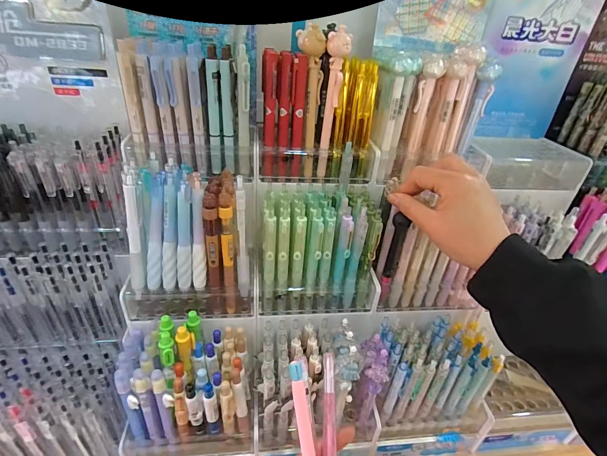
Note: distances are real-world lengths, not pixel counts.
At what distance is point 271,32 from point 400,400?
49.0 cm

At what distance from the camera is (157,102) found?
0.332m

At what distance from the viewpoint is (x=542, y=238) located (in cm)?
38.5

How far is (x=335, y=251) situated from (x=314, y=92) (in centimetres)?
17.0

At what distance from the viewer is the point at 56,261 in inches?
12.96

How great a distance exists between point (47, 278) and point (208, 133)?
21.1 centimetres

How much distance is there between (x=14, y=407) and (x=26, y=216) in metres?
0.191

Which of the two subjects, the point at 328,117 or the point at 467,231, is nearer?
the point at 467,231

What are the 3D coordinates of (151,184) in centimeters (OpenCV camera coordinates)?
(-14.1, -4.0, 30.9)

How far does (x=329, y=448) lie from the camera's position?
0.277m

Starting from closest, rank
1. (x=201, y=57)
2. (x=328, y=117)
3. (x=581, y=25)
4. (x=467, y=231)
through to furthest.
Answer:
(x=467, y=231) < (x=201, y=57) < (x=328, y=117) < (x=581, y=25)

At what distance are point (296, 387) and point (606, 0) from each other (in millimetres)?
568

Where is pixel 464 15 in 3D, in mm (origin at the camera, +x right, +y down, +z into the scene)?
(193, -254, 398)

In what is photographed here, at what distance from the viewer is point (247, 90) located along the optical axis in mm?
335

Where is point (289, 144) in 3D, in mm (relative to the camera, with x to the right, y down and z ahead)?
(-16, -95, 377)

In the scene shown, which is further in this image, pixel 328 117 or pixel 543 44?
pixel 543 44

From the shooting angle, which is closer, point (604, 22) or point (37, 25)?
point (37, 25)

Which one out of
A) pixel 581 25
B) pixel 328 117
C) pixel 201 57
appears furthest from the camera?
pixel 581 25

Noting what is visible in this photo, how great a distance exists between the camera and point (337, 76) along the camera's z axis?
0.338 metres

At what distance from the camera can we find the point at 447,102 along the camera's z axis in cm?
37.1

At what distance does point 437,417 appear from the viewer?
41.2 centimetres

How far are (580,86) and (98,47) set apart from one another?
592 millimetres

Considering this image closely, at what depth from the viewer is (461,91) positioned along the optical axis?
370mm
